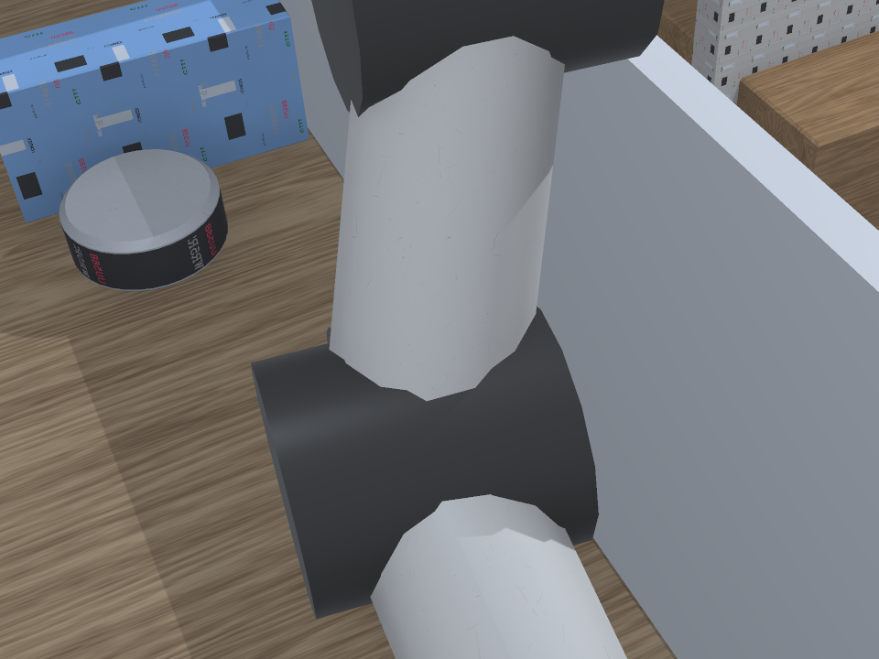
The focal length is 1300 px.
Question: Which is nearer to the camera, would you say: the can @ x=144, y=220 or point x=479, y=361?
Answer: point x=479, y=361

Question: In this picture, how far from the camera is point x=233, y=31 (inches)? No need to be exact.
Answer: 28

Question: Estimate the camera's range to point x=296, y=27. (in inches) No need to be exact.
Answer: 41

Question: Work out how far point x=329, y=623 is from the camera's viewpoint. (in inches) No need to be exact.
Answer: 21

Question: Point x=441, y=352 or point x=90, y=286, which one's closer?
Answer: point x=441, y=352

Question: Camera distance of point x=9, y=74 (inches)? No need to be exact.
Answer: 27

